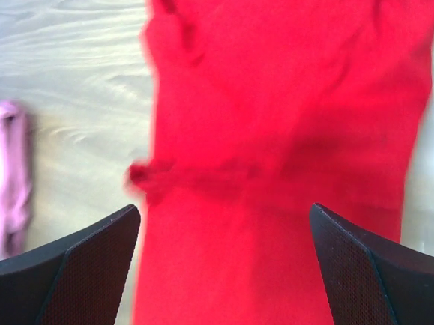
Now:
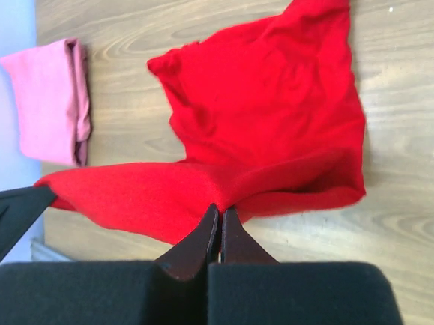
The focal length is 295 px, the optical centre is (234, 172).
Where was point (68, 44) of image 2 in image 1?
[7, 118]
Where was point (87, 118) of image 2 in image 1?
[26, 204]
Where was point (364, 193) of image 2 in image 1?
out of view
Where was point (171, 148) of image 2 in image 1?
hidden
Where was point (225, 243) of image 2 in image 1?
on the gripper
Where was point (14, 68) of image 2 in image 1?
out of view
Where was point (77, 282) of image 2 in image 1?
on the gripper
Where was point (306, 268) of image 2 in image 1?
on the gripper
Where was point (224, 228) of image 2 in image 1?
on the gripper
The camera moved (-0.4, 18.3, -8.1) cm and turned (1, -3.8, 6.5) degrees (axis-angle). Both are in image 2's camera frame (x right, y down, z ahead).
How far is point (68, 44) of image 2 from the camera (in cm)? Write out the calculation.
Match in image 1: (7, 118)
Lens distortion: small
Without the rotation = (7, 118) rotated by (-1, 3.8, -6.5) degrees = (33, 149)
Parallax in y = 149 - 44 = 105 px
Pixels from centre = 149 - 172 = -23 px
Depth = (focal length * move down - pixels from centre * move ahead) / parallax = (295 * 18.3 - (-23) * (-8.1)) / 105 = (5398.5 - 186.3) / 105 = 5212.2 / 105 = 49.6 cm
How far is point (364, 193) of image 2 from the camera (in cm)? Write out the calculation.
Match in image 1: out of view, so can't triangulate
Depth ~ 26.6 cm
